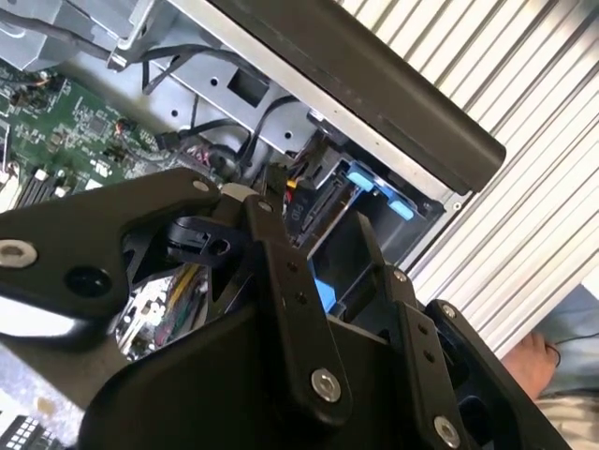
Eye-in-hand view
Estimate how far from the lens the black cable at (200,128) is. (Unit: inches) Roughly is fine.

Depth: 13 inches.

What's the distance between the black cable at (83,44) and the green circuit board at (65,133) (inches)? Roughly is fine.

My estimate is 6 inches.

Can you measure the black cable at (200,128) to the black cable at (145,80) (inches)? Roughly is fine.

Roughly 4 inches in a straight line.

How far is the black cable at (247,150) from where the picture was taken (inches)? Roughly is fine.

The depth is 11 inches.

